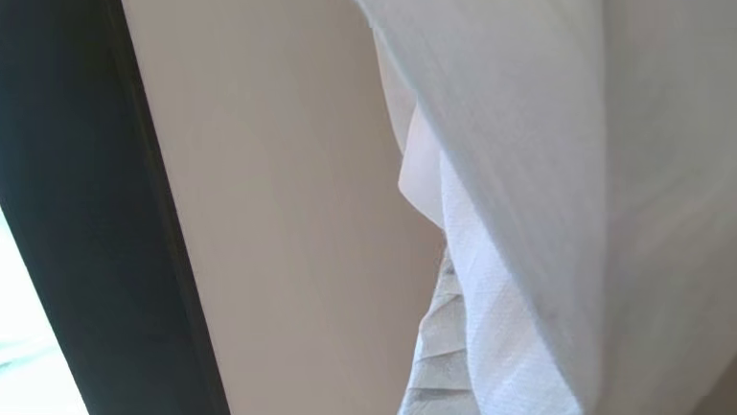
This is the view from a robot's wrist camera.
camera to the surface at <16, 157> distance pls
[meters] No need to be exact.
0.36 meters

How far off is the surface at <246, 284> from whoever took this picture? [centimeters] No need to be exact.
37 centimeters

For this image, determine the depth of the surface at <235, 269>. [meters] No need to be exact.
0.37 meters

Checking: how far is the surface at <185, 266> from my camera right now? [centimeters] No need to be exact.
38 centimeters

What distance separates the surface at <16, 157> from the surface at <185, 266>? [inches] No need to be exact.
4 inches

